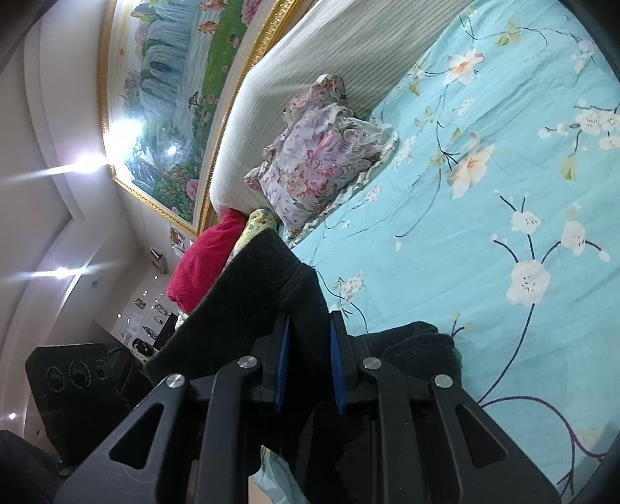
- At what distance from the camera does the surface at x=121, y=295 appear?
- 250.9 cm
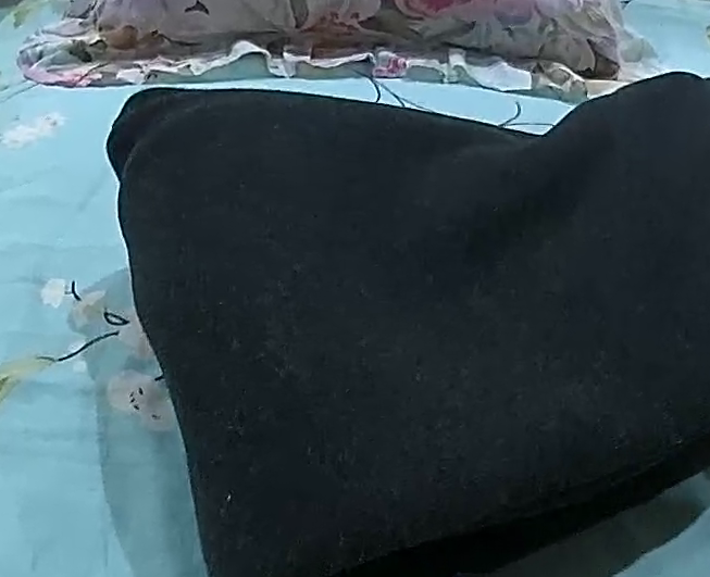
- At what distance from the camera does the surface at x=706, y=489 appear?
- 19.0 cm
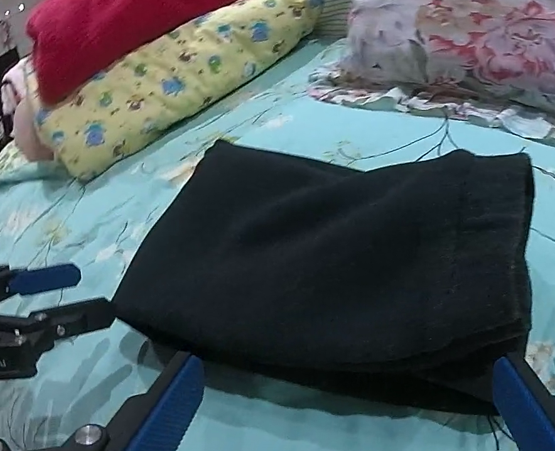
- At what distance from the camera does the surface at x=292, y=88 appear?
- 53.9 cm
